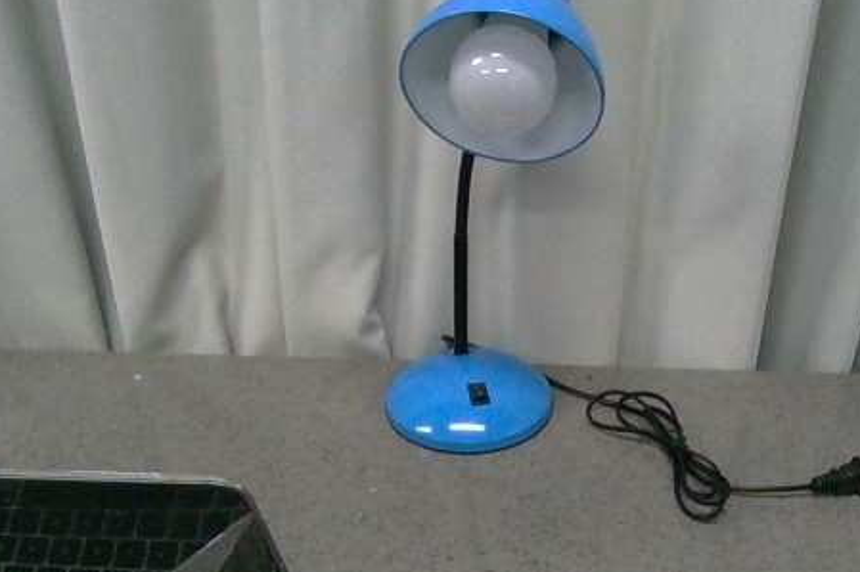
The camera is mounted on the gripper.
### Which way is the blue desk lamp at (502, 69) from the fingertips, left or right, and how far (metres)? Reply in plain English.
To be in line with the blue desk lamp at (502, 69), the fingertips should slide 0.008m to the left.

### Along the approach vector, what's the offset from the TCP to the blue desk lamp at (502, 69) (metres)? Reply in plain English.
The approach-axis offset between the TCP and the blue desk lamp at (502, 69) is 0.359m.

